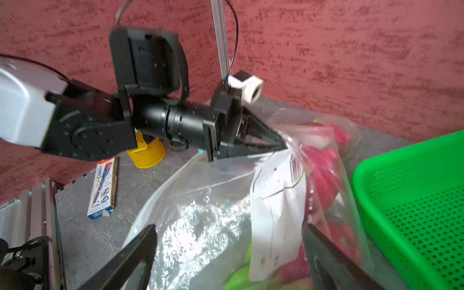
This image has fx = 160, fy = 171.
Camera view: the yellow cup left or right of the gripper?
a: left
b: right
Answer: a
how far till the fingertips are even with the white label
a: 18.6 centimetres
b: 5.4 centimetres
c: 34.5 centimetres
d: 10.0 centimetres
Answer: b
How far forward, along the gripper's axis, is the yellow cup from the tips of the jaws?
a: 141.6 centimetres
b: 66.6 centimetres
c: 31.3 centimetres
Answer: c
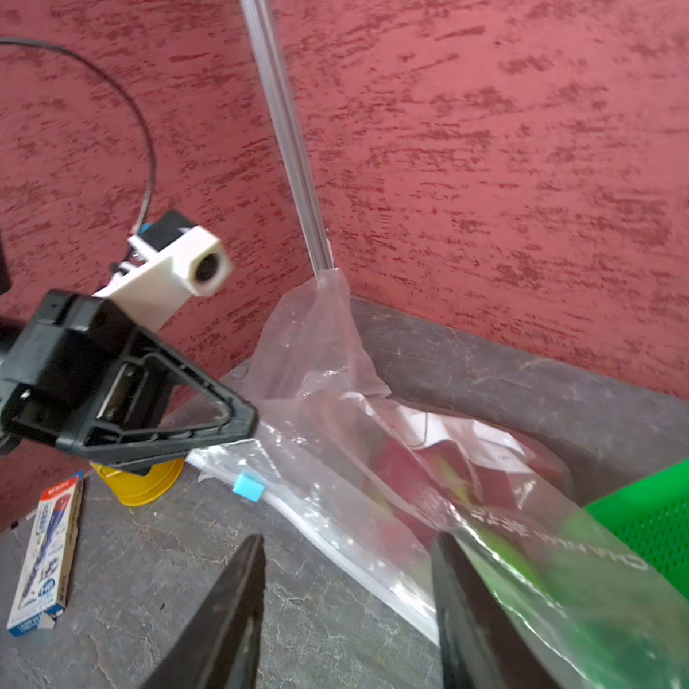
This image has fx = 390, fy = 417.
Camera view: the blue slider at (248,486) left or right of the gripper?
a: left
b: right
Answer: a
how far till the fingertips are even with the blue slider at (248,486)
a: 4.4 centimetres
b: 8.6 centimetres
c: 2.2 centimetres
Answer: b
